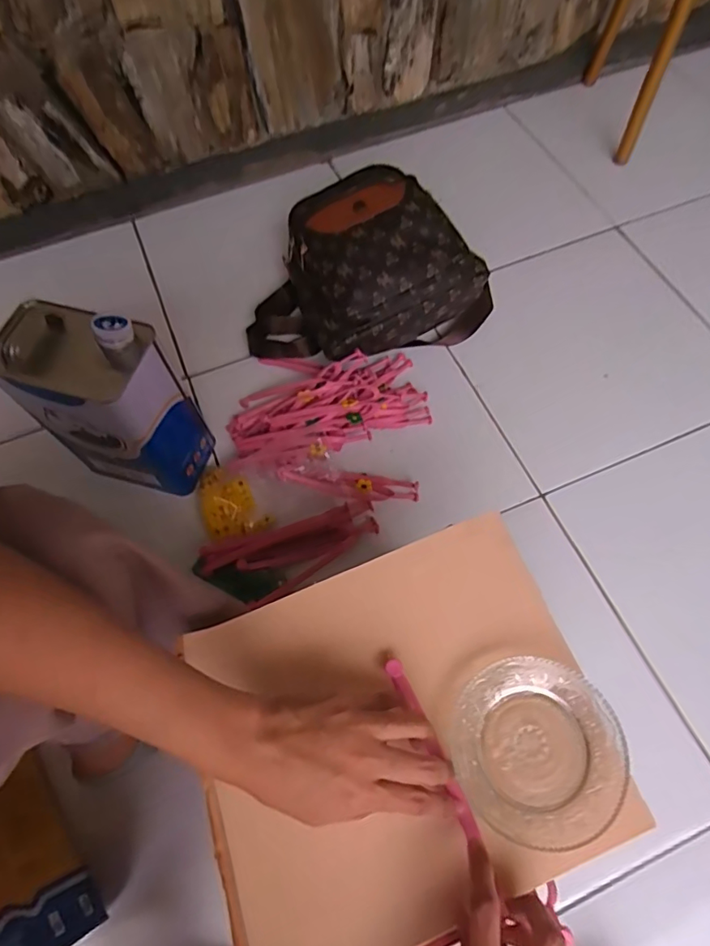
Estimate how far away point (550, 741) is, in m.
0.352
